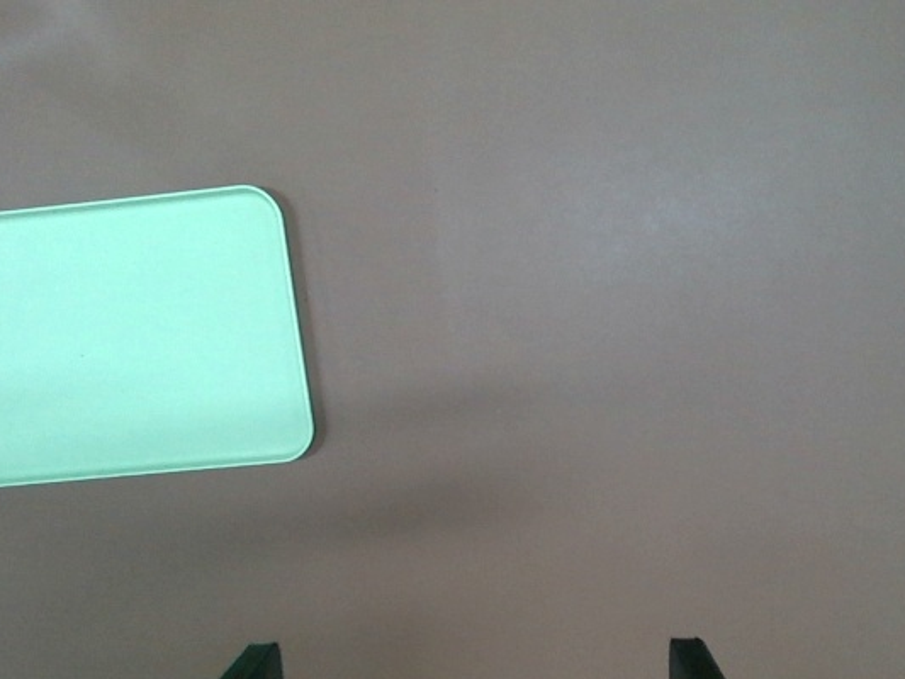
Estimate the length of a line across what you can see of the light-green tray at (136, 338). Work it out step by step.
Actual size ≈ 26.5 cm
Edge pixels: (121, 201), (144, 472)
Size in the image = √((144 - 121)² + (472 - 201)²) = 272 px
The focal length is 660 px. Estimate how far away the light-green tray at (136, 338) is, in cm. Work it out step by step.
Depth = focal length × actual size / size in the image = 660 × 26.5 / 272 = 64.3 cm
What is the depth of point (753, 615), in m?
0.67
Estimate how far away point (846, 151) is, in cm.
59.0
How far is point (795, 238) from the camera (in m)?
0.60
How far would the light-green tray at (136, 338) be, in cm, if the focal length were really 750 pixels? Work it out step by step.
Depth = focal length × actual size / size in the image = 750 × 26.5 / 272 = 73.1 cm
